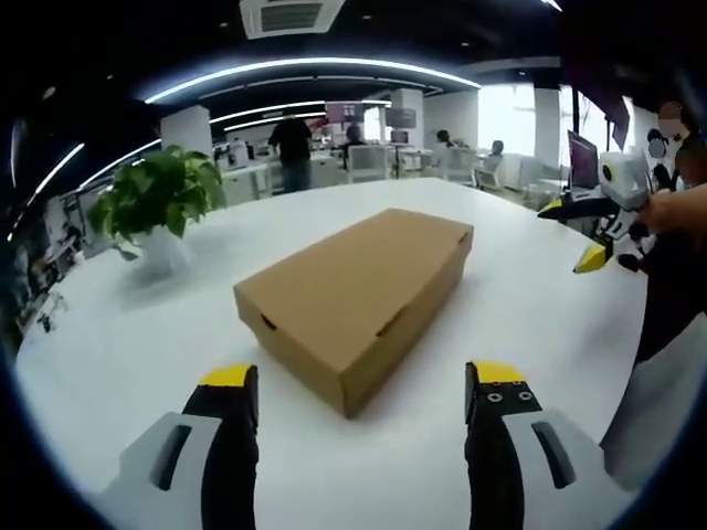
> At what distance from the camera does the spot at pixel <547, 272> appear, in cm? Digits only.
35.8
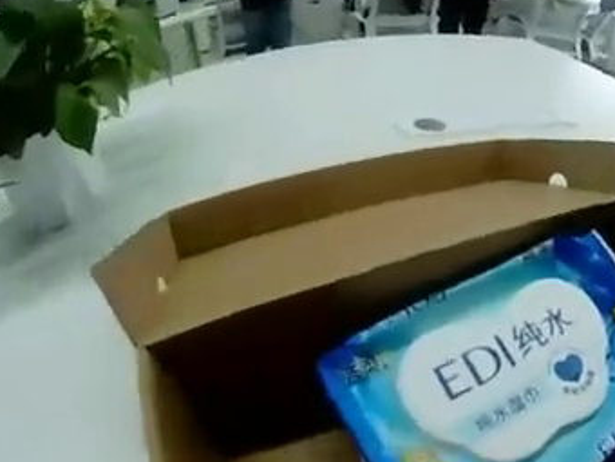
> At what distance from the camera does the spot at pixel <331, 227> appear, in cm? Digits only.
26.7
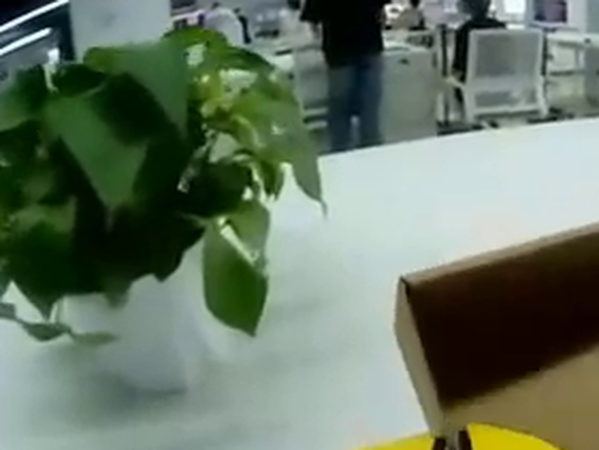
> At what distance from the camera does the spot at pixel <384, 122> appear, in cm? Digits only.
286.0
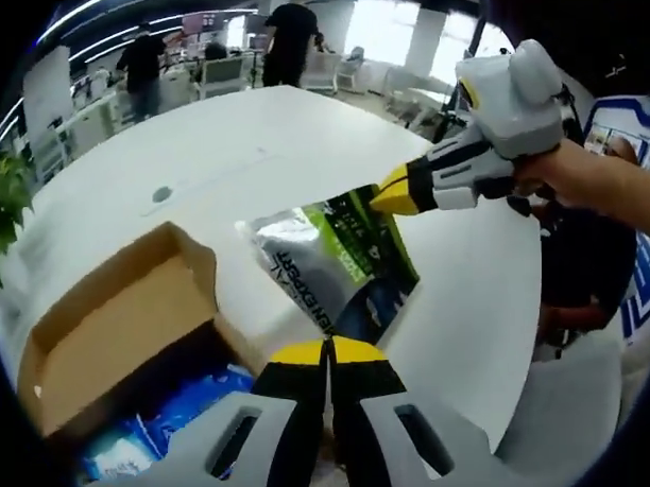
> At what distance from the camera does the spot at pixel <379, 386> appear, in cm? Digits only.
6.4
